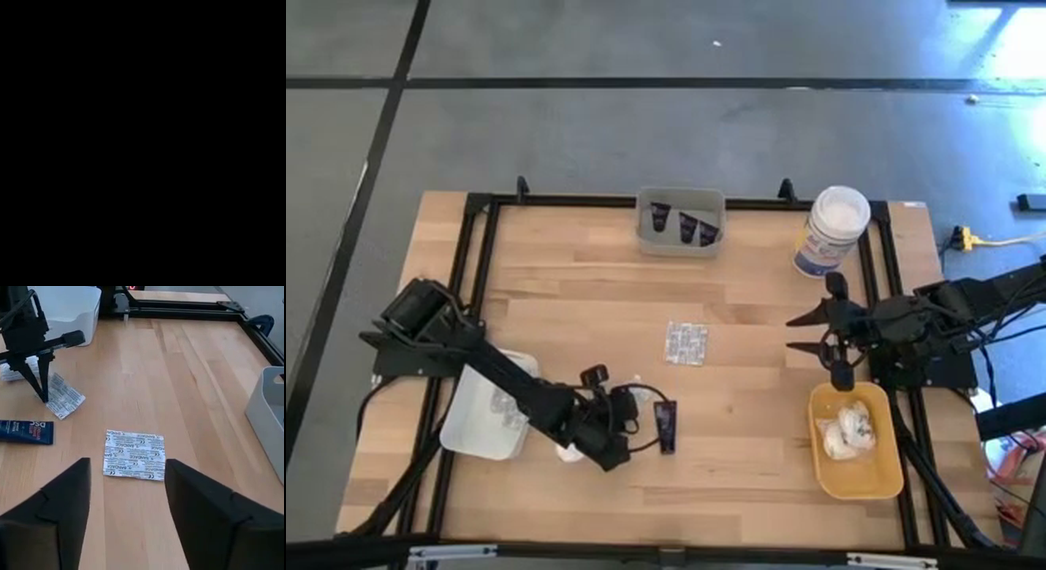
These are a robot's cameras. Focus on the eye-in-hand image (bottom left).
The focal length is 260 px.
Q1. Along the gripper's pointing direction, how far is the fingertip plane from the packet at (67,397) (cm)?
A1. roughly 34.6 cm

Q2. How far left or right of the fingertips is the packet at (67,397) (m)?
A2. 0.081 m to the left

